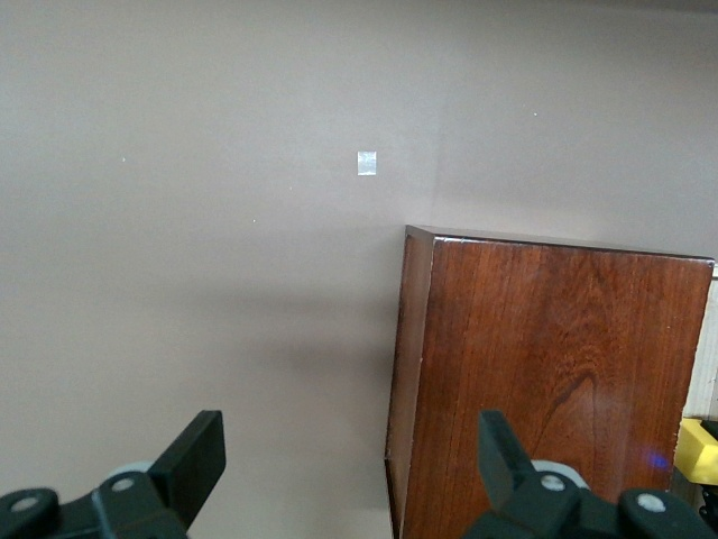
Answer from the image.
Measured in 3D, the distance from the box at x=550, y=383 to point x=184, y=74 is 549 millimetres.
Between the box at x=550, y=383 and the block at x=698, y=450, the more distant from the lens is the block.
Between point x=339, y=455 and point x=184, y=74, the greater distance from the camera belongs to point x=339, y=455.
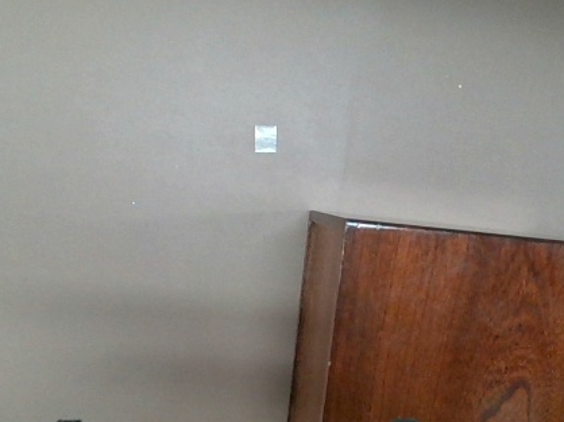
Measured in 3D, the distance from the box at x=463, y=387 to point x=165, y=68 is 440 millimetres.
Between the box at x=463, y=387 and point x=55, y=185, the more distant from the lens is point x=55, y=185.
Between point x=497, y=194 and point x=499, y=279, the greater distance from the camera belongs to point x=497, y=194.
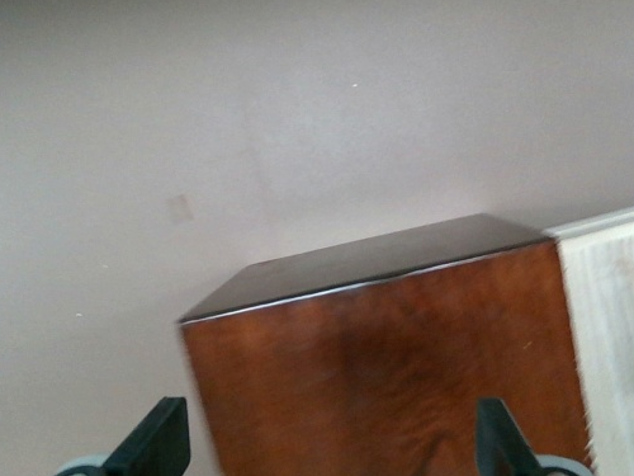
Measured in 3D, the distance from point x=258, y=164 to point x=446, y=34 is 234 millimetres.
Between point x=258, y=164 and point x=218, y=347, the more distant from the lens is point x=258, y=164.
